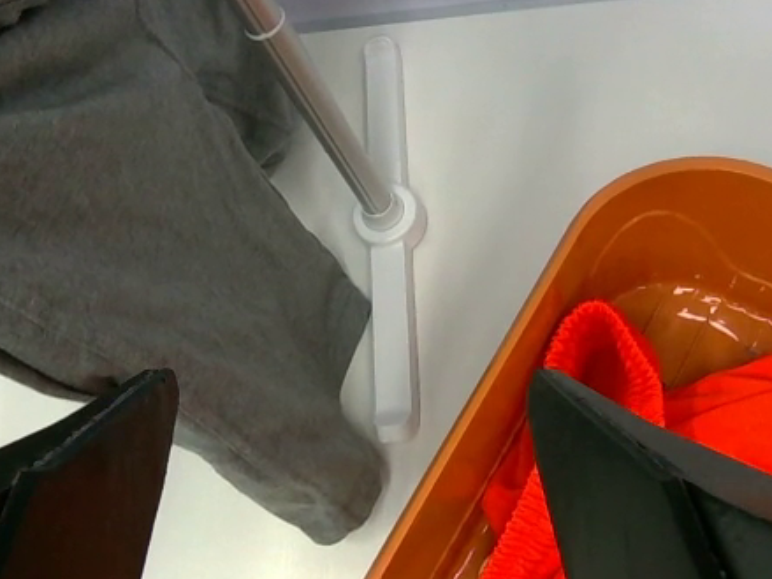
Depth-wise, along the approach, the orange plastic tub at <739, 263> lies in front of the fingers by 8 inches.
To bring the tool in line with the orange plastic tub at <739, 263>, nudge it right.
